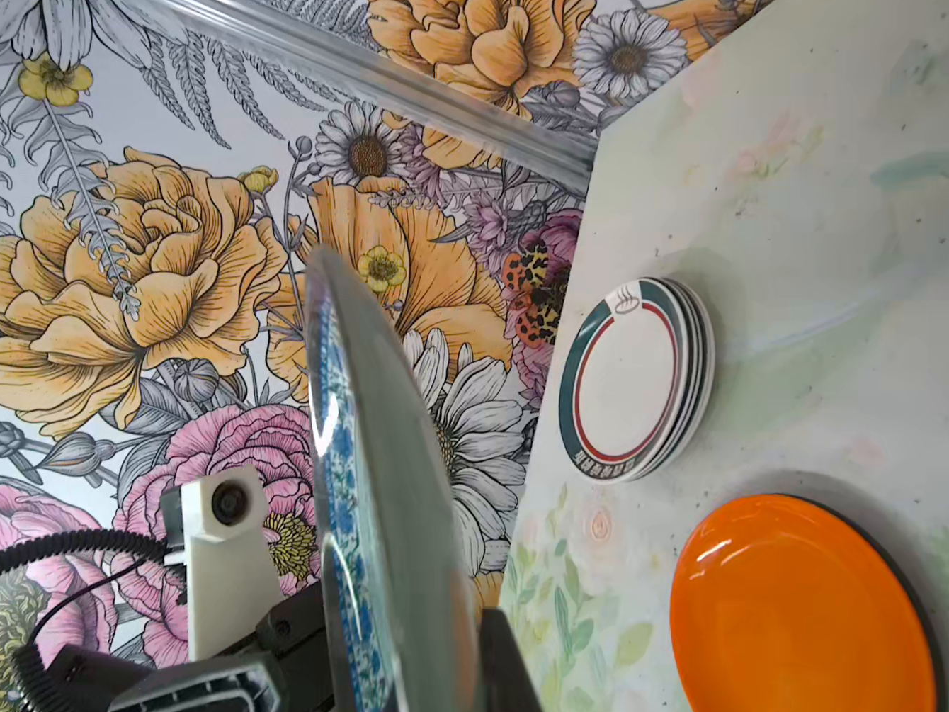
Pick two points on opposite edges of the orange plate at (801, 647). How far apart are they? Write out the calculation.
Physical span ≈ 14.6 cm
Edges: (671, 629), (923, 629)
Span in pixels = 923 − 671 = 252 px
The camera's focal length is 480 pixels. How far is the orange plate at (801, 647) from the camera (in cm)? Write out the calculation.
Depth = focal length × physical span / span in pixels = 480 × 14.6 / 252 = 27.8 cm
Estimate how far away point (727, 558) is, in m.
0.323
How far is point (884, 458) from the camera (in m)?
0.262
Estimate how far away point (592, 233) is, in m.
0.628
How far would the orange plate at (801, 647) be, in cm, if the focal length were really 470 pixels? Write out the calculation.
Depth = focal length × physical span / span in pixels = 470 × 14.6 / 252 = 27.2 cm
